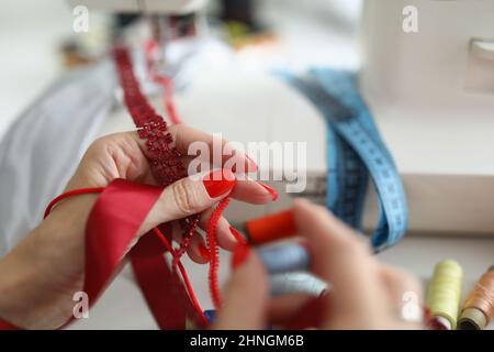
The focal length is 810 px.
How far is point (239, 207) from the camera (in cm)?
69.4
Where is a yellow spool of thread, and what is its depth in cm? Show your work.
Location: (446, 293)
Edge pixels: (444, 325), (447, 260)
Size in the image = sqrt((447 - 444)^2 + (325 - 260)^2) = 65 px
Real size: about 5.7 cm
Depth = focal length * real size / size in the image = 810 * 5.7 / 65 = 71.0 cm
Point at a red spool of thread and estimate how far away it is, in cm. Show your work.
Location: (271, 228)
Edge pixels: (247, 234), (294, 221)
Size in the image = sqrt((294 - 247)^2 + (234 - 221)^2) = 49 px
Real size: about 3.5 cm
Depth = focal length * real size / size in the image = 810 * 3.5 / 49 = 57.9 cm
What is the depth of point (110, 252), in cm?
60.3
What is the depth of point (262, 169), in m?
0.737
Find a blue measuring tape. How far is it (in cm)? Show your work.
Location: (356, 154)
Edge pixels: (318, 68), (393, 244)
Size in the image = sqrt((393 - 318)^2 + (244 - 68)^2) = 191 px
Real size: about 18.3 cm
Depth = focal length * real size / size in the image = 810 * 18.3 / 191 = 77.6 cm
